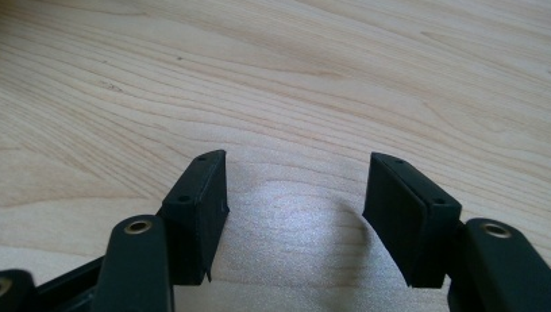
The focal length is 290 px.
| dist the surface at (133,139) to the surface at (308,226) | 8 cm. |
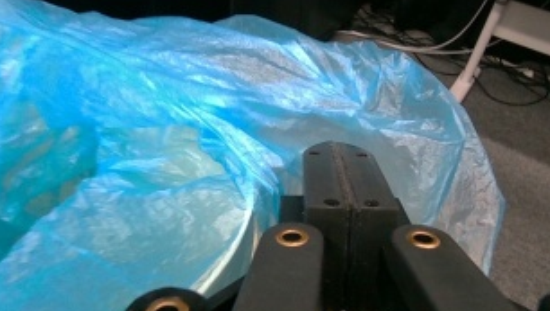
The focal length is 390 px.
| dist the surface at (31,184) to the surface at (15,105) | 3 cm. |
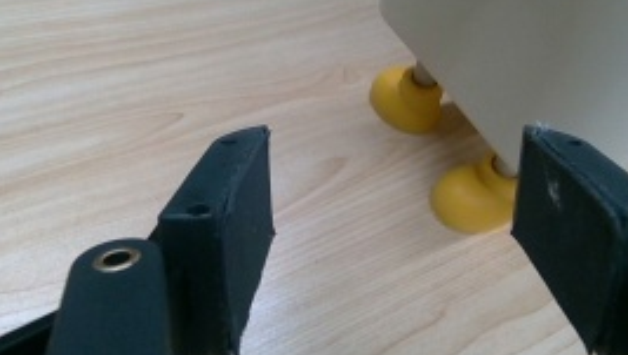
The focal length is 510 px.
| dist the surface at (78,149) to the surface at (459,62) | 19 cm. |
